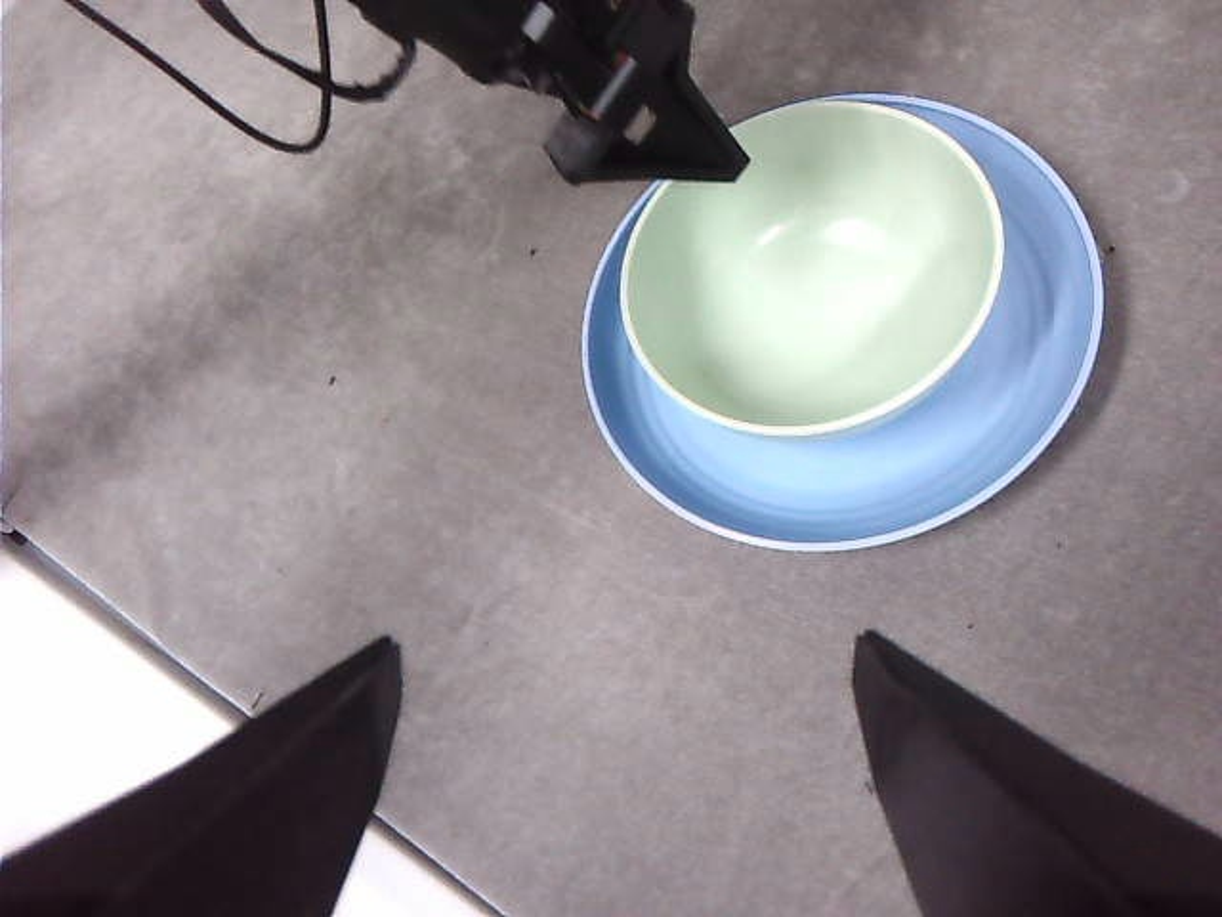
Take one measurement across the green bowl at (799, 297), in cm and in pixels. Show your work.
True span ≈ 13.7 cm
Opposite edges: (669, 390), (964, 151)
Span in the image = √((964 - 669)² + (390 - 151)²) = 380 px
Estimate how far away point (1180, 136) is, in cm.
34.6
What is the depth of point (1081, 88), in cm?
36.6
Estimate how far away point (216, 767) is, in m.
0.086
